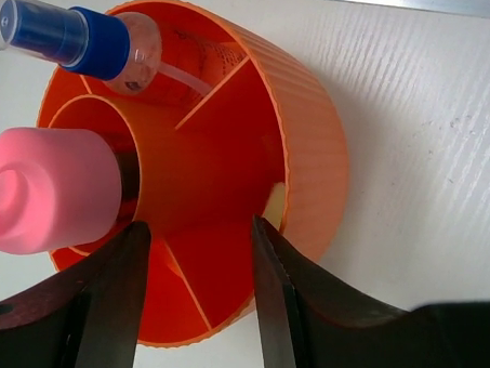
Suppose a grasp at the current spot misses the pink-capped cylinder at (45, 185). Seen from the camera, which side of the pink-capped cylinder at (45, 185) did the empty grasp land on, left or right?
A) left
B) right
B)

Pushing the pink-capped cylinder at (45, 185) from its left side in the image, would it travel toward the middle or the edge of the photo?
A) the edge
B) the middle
B)

